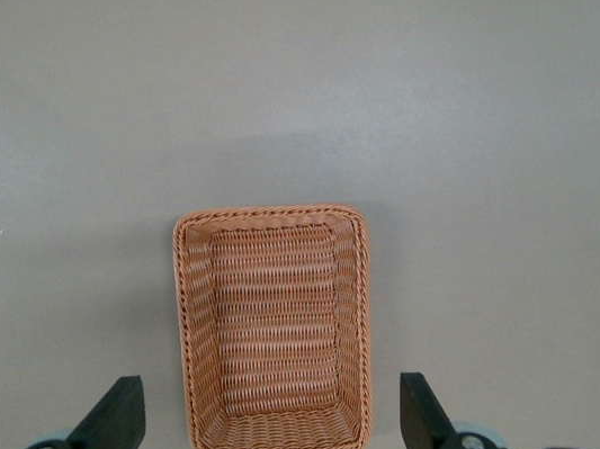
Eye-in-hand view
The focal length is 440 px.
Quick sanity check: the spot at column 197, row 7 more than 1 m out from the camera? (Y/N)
N.

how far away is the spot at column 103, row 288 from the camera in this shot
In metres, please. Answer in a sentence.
Along the camera's viewing axis, the spot at column 103, row 288 is 0.616 m out.

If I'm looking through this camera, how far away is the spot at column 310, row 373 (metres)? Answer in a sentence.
From the viewpoint of this photo, the spot at column 310, row 373 is 0.632 m away.

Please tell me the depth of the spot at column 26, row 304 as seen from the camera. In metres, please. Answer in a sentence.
Looking through the camera, the spot at column 26, row 304 is about 0.618 m away.

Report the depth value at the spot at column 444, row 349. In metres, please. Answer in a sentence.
The camera is separated from the spot at column 444, row 349 by 0.629 m.

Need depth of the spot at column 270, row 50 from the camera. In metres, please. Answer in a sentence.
From the viewpoint of this photo, the spot at column 270, row 50 is 0.581 m away.

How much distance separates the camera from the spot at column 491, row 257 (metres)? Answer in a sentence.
The depth at the spot at column 491, row 257 is 0.614 m.

